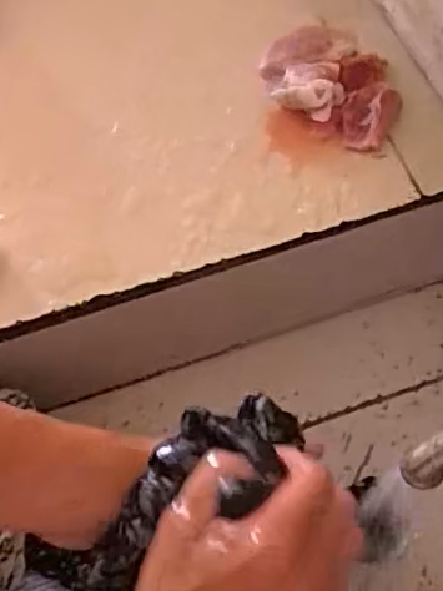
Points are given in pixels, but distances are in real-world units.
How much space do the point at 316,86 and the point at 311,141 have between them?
43 millimetres

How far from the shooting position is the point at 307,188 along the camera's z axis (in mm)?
513

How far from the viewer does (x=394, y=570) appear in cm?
50.4

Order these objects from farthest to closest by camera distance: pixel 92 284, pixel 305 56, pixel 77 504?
pixel 305 56, pixel 92 284, pixel 77 504

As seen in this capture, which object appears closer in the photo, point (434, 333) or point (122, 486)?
point (122, 486)

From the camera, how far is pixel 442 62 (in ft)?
1.674

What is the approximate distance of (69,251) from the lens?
0.511 m

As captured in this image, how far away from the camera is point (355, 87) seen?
54.5 centimetres

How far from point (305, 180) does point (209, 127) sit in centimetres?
9.8

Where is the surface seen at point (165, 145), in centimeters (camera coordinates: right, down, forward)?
(-4.3, -11.7, 55.5)

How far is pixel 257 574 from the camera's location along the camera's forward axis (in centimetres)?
30.7

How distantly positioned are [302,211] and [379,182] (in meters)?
0.061

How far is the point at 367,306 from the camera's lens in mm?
604

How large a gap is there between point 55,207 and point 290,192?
17.9 cm

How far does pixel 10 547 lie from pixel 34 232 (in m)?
0.214

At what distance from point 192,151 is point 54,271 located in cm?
13.9

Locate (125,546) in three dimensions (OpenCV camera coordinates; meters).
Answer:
(-0.046, 0.120, 0.357)

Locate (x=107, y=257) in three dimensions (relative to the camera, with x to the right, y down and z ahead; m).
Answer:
(-0.078, -0.027, 0.500)

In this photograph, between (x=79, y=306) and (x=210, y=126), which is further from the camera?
(x=210, y=126)

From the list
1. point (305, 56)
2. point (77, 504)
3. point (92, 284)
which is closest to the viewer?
point (77, 504)

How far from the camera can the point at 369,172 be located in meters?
0.516

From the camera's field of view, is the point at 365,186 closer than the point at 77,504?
No

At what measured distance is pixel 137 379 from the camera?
1.961ft
